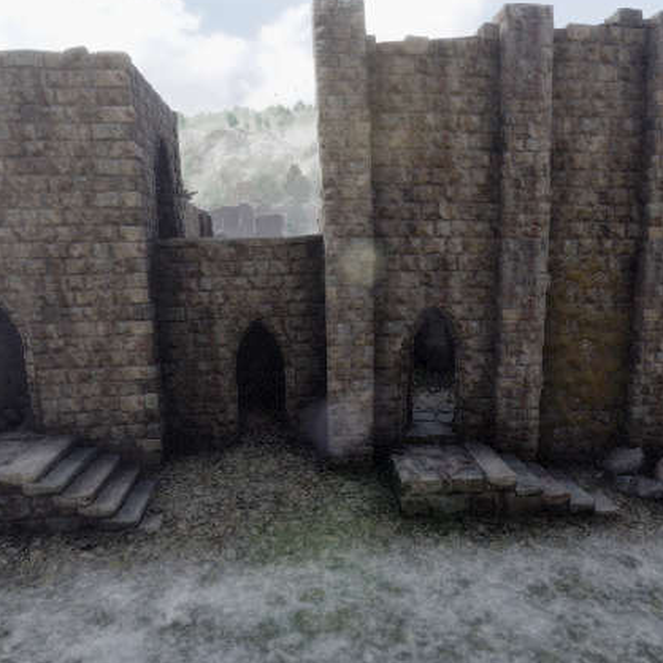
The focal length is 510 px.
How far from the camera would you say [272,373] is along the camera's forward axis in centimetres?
1878

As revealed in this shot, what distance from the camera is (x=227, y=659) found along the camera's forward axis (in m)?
9.40

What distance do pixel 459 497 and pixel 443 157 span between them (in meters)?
9.16

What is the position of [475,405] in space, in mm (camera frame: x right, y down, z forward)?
(4361, 2227, 15153)

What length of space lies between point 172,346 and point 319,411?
4.84 meters

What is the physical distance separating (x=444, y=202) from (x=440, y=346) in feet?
34.6

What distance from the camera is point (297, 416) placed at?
15740mm

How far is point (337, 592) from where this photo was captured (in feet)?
35.7

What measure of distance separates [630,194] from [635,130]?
1747mm

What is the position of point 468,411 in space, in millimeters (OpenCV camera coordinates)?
(4148, 2406, 15083)

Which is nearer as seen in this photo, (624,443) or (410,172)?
(410,172)

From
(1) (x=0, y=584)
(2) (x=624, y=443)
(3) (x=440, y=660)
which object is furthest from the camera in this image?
(2) (x=624, y=443)

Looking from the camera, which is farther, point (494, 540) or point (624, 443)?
point (624, 443)

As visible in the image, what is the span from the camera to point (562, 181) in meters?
14.2

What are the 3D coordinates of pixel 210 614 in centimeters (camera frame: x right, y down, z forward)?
(-241, 567, 1025)

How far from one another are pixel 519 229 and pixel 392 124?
4.54 m

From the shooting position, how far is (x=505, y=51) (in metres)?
13.2

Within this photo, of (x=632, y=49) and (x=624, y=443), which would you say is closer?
(x=632, y=49)

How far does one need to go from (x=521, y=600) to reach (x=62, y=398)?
12.4 metres

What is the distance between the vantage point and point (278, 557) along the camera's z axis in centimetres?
1174

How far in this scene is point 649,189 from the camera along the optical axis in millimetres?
14073

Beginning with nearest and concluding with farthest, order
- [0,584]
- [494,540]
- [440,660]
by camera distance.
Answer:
[440,660] < [0,584] < [494,540]

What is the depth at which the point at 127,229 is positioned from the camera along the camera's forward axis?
44.0 feet
